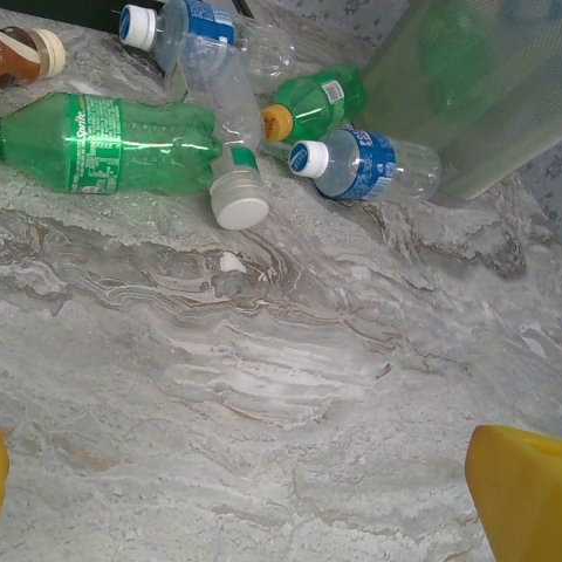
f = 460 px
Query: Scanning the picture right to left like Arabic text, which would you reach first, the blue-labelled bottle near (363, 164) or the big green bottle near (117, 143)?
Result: The blue-labelled bottle
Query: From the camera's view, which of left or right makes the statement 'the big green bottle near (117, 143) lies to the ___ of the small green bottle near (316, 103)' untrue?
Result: Right
